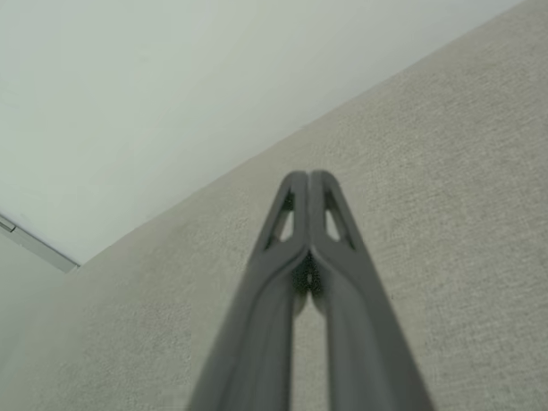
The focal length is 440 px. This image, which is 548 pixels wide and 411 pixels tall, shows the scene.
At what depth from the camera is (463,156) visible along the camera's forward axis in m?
0.287

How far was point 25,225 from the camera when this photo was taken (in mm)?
1020

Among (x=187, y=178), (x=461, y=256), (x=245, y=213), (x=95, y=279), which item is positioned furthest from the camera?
(x=187, y=178)

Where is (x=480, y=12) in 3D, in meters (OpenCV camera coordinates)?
(0.269, -0.251, 0.532)

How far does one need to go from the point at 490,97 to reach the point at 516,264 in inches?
5.82

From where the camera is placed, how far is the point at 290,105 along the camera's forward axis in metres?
0.679

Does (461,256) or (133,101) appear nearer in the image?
(461,256)

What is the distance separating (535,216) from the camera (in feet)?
0.734

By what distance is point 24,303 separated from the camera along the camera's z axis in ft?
3.236

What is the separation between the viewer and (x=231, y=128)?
2.398 ft

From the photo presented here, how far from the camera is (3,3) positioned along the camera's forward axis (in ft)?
2.167

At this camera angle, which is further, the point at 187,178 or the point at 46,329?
the point at 187,178

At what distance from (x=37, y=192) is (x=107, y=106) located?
1.004ft

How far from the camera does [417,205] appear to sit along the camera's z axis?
11.29 inches

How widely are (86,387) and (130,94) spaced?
1.497 ft

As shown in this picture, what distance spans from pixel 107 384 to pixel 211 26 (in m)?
0.466

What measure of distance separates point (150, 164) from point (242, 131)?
20.3cm

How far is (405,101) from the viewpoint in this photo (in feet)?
1.295

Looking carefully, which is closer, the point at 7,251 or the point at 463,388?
the point at 463,388

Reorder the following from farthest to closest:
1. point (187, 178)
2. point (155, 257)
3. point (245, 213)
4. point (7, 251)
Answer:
point (7, 251)
point (187, 178)
point (155, 257)
point (245, 213)

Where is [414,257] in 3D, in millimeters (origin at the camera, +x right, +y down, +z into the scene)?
(84, 31, 262)

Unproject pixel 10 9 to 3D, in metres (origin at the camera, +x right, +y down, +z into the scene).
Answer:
(-0.404, -0.300, 0.666)

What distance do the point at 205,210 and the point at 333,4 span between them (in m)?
0.320
